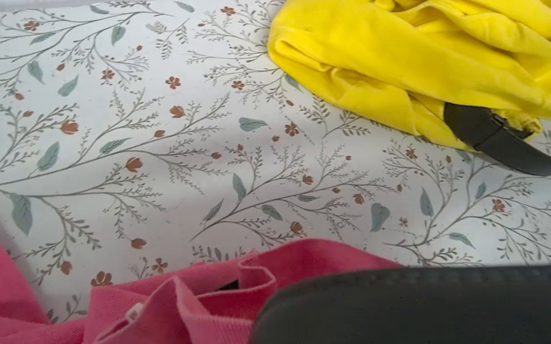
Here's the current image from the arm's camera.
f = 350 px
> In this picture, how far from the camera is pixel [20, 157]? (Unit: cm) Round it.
30 cm
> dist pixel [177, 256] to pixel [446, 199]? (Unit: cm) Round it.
28 cm
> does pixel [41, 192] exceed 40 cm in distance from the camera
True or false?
false
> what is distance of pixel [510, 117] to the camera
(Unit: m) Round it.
0.42 m
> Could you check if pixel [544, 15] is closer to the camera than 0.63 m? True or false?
true
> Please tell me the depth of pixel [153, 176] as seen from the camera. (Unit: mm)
325 mm
